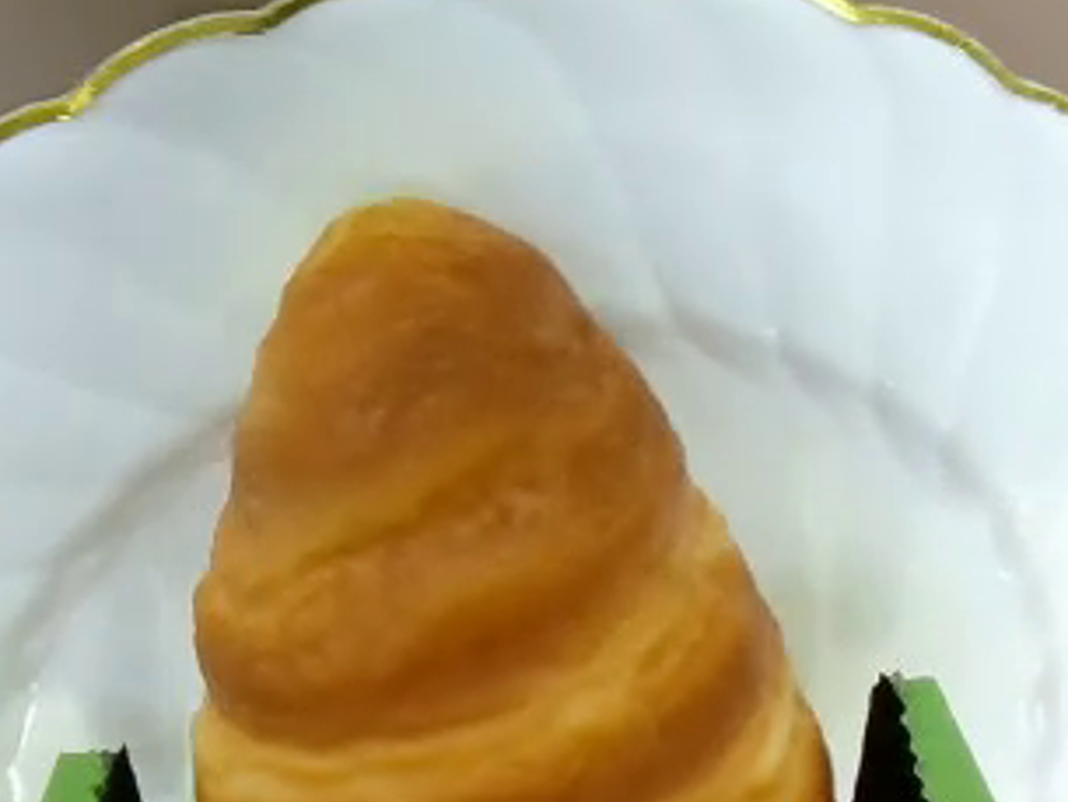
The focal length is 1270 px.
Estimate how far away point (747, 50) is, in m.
0.119
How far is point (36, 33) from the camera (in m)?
0.127
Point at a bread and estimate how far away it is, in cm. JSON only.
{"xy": [505, 695], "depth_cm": 10.7}
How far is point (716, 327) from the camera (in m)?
0.132
